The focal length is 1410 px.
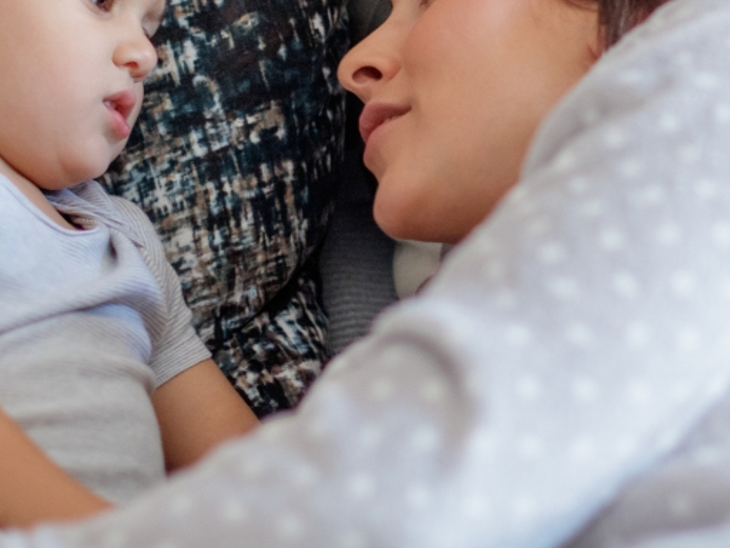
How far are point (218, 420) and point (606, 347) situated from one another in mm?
492

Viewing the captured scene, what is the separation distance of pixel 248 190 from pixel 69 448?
263mm

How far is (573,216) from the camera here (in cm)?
61

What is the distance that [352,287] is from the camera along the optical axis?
115cm

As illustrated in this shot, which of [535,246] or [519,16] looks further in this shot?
[519,16]

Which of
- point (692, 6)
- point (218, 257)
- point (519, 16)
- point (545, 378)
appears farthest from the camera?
point (218, 257)

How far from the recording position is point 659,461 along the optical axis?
0.63 m

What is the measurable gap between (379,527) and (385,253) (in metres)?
0.61

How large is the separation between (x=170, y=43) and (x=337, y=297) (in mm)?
239

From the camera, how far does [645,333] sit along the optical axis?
0.59 meters

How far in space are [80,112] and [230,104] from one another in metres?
0.12

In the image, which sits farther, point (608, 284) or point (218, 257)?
point (218, 257)

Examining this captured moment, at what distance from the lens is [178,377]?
40.9 inches

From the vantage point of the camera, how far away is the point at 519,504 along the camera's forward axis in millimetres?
576

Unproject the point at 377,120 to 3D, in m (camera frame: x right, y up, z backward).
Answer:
(0.01, 0.11, -0.98)

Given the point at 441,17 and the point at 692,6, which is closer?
the point at 692,6

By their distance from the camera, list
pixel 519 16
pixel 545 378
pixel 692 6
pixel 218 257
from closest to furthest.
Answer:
pixel 545 378, pixel 692 6, pixel 519 16, pixel 218 257

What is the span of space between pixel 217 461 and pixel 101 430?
1.03ft

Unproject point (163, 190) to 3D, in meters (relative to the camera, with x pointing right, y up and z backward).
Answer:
(-0.15, 0.06, -1.09)

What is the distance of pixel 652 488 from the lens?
615 mm

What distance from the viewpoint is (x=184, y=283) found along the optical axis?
109 cm

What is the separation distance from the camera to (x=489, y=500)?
57 centimetres

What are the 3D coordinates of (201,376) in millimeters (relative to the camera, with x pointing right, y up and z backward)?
(-112, -71, -1043)
